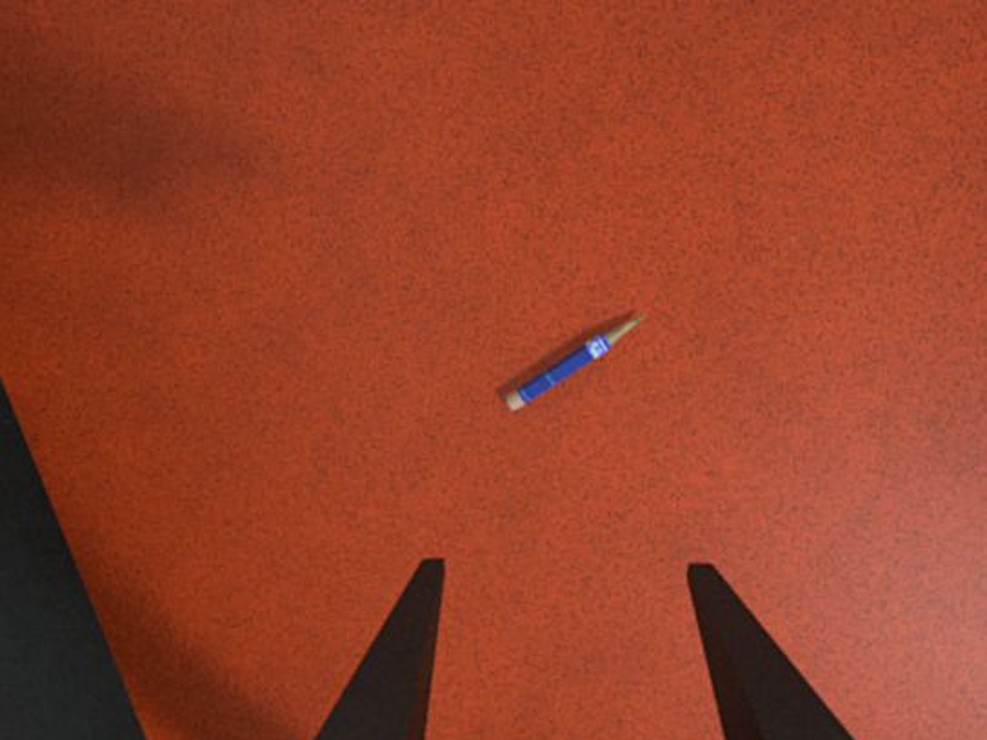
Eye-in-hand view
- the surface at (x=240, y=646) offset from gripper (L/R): Left by 22.0 centimetres.
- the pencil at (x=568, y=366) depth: 35.8 centimetres.
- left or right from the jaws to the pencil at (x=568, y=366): Right.
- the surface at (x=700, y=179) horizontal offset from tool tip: Right by 8.9 centimetres.
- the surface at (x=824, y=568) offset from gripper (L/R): Right by 17.7 centimetres.
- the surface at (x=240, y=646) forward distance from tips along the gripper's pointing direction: 17.7 centimetres.
